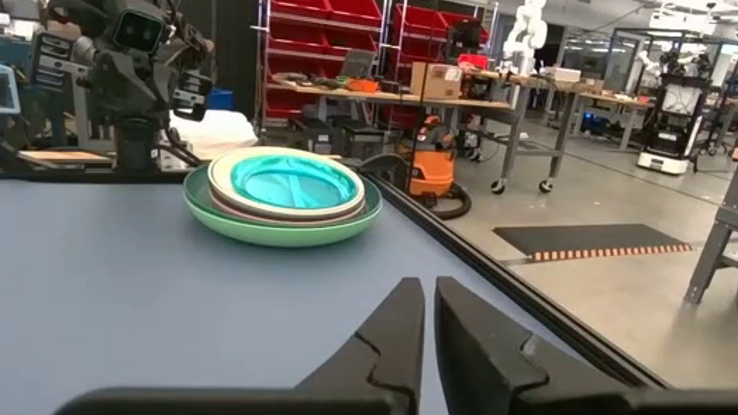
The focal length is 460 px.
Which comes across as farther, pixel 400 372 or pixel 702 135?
pixel 702 135

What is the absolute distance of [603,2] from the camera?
535.3cm

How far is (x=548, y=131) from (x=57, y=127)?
15.894ft

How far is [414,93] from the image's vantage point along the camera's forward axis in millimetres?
3334

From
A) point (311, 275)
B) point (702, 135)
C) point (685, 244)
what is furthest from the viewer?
point (702, 135)

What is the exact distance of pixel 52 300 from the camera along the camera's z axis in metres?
0.378

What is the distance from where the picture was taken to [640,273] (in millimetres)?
2768

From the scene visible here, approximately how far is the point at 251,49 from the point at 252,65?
0.128m

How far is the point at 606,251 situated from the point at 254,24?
3308 millimetres

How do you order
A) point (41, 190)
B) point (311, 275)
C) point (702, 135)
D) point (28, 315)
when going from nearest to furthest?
point (28, 315)
point (311, 275)
point (41, 190)
point (702, 135)

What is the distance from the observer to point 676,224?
3.811 meters

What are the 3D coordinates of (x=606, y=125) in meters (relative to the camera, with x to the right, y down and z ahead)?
(3.436, -1.178, 6.564)

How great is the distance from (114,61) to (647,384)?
22.89 inches

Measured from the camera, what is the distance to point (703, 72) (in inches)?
202.74

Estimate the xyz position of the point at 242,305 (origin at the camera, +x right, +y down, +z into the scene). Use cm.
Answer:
(-11.0, 8.7, 40.4)

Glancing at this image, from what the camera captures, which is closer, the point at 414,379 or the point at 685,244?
the point at 414,379

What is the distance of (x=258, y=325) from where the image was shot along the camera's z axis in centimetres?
37.8

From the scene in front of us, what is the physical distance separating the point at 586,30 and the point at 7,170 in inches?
238.00

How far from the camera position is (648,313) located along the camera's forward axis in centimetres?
231.5

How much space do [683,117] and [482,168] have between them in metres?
2.572

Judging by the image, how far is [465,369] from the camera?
7.8cm

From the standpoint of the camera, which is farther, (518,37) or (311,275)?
(518,37)

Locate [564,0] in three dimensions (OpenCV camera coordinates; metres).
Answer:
(2.281, -2.414, 5.334)
